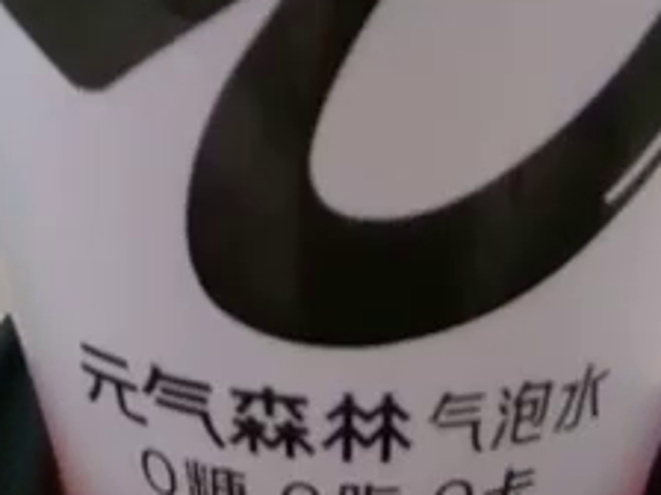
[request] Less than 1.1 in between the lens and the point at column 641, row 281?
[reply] nope
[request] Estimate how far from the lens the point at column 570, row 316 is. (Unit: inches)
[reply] 2.5 in
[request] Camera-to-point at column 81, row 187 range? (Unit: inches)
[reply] 2.3 in
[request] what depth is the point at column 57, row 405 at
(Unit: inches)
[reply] 2.9 in
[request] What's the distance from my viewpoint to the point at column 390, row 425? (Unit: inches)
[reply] 2.6 in
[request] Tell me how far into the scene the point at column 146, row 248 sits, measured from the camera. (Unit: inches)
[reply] 2.4 in
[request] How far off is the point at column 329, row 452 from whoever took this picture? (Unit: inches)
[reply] 2.6 in
